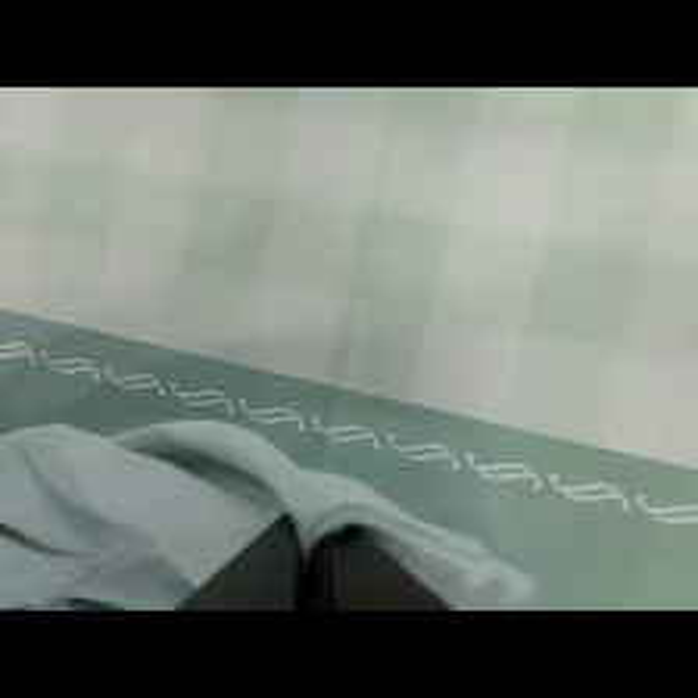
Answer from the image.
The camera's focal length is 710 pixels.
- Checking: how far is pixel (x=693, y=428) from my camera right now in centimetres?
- 29.4 cm
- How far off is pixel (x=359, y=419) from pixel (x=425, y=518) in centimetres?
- 5.3 cm
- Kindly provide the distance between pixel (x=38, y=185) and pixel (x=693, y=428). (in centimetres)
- 32.5 cm
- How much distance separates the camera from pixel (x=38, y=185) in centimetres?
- 36.4 cm
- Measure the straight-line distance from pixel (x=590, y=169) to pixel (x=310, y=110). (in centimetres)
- 12.7 cm
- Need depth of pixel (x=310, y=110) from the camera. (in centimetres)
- 33.1 cm
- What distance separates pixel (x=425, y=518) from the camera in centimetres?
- 32.0 cm
